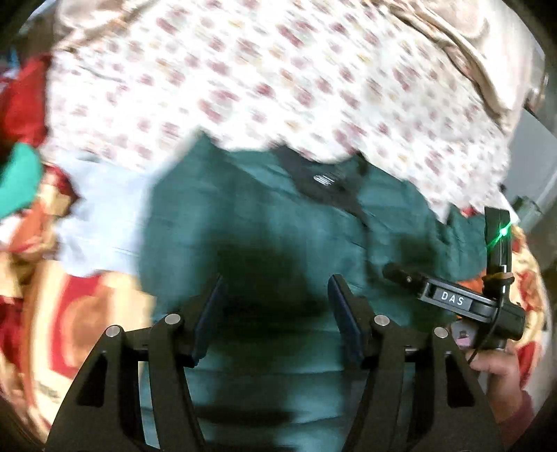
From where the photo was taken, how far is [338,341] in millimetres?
200

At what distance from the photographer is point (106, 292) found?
208mm

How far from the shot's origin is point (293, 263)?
0.847 feet

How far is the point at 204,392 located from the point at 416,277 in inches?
8.50

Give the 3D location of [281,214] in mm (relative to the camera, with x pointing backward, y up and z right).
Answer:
(-299, 19, 8)

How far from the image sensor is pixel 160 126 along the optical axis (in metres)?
0.335

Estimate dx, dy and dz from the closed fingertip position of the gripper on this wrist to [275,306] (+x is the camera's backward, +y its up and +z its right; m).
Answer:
(-0.089, -0.049, 0.000)

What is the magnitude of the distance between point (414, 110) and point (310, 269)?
1.433 feet

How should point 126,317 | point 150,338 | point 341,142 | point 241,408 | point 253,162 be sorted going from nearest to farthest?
point 150,338 < point 241,408 < point 126,317 < point 253,162 < point 341,142

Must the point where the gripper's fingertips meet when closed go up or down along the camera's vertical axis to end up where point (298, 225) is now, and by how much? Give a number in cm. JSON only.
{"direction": "up", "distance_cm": 3.8}

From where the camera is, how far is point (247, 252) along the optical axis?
25.0 centimetres

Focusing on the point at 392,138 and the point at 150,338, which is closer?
the point at 150,338

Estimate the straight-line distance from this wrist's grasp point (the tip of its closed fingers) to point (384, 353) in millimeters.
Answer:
84

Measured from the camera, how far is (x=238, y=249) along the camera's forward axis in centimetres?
24.9

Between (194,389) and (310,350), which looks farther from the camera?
(310,350)

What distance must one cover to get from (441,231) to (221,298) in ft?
1.289

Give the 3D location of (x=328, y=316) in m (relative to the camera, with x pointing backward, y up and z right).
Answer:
(-0.221, -0.099, 0.058)

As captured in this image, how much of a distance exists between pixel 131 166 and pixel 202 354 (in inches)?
16.08

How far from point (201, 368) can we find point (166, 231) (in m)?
0.158

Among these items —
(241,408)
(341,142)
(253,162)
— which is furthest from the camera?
(341,142)

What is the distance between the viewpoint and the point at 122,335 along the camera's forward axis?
0.062 meters

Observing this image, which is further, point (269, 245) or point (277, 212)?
point (277, 212)

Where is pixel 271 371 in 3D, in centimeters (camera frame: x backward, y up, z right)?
(-17.0, -13.5, -0.5)

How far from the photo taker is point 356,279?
0.259 meters

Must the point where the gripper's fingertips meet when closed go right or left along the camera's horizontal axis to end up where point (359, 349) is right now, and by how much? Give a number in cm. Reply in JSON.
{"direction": "right", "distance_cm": 3.0}

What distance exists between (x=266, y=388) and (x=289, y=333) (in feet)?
0.205

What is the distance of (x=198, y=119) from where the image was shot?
1.111ft
